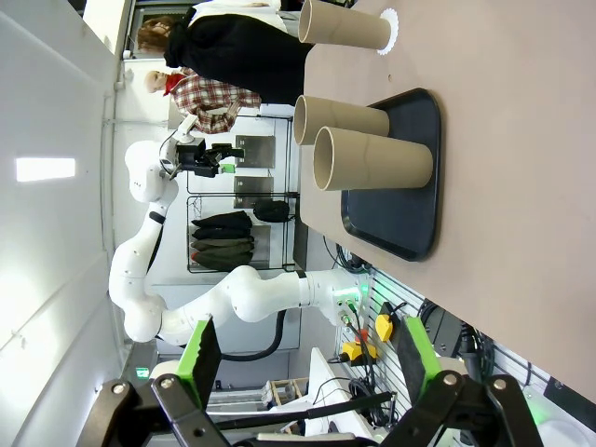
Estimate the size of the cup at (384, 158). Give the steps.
Physical size ≈ 17.2 cm
Edge pixels: (314, 158), (432, 158)
Apparent size = 432 - 314 = 118 px
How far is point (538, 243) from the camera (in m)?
0.281
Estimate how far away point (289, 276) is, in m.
1.017
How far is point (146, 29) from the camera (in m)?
1.687
